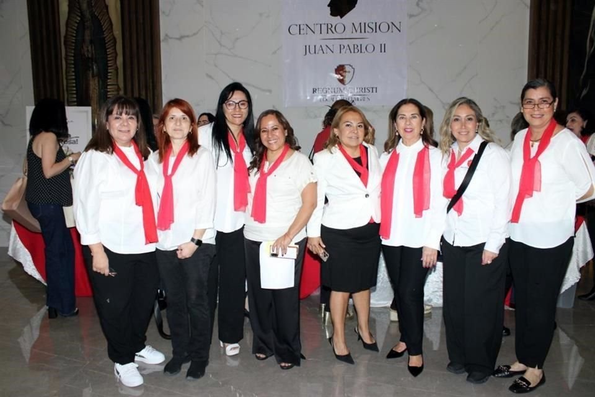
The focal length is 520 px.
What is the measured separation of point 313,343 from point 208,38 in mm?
4186

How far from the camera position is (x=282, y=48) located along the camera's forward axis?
627cm

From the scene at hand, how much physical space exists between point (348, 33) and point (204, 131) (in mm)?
3522

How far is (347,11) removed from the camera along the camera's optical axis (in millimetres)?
6133

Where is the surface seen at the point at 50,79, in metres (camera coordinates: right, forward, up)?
(-3.04, 6.39, 1.47)

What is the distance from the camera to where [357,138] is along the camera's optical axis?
123 inches

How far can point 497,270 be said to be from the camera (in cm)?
291

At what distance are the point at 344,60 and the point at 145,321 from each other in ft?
13.6

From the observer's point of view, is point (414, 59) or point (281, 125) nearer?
point (281, 125)

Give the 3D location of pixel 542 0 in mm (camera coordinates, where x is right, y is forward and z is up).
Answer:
(2771, 5871, 2238)

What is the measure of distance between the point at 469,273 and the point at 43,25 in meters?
5.86

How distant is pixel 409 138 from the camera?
3.05m

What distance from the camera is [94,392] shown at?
298 centimetres

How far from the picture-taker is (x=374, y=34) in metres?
6.13

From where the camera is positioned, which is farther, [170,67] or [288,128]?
[170,67]

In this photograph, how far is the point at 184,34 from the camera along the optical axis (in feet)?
20.8

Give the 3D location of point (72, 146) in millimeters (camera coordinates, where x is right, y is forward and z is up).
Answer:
(-2641, 6090, 614)

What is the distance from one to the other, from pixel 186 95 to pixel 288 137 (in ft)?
12.0

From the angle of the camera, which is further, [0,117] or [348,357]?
[0,117]

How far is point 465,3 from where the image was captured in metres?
6.02

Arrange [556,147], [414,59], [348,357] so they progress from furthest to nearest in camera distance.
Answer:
[414,59] > [348,357] > [556,147]

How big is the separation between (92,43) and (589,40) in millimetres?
5839

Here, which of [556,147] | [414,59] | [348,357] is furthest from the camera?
[414,59]
